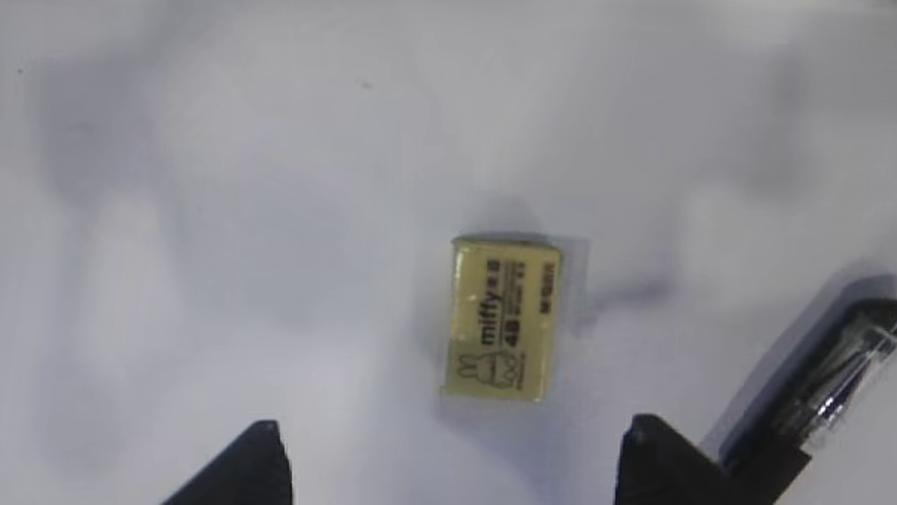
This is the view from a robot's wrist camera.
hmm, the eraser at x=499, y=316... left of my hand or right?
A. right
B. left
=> A. right
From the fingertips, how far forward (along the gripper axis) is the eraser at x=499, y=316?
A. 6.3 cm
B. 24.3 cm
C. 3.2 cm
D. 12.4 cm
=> C. 3.2 cm
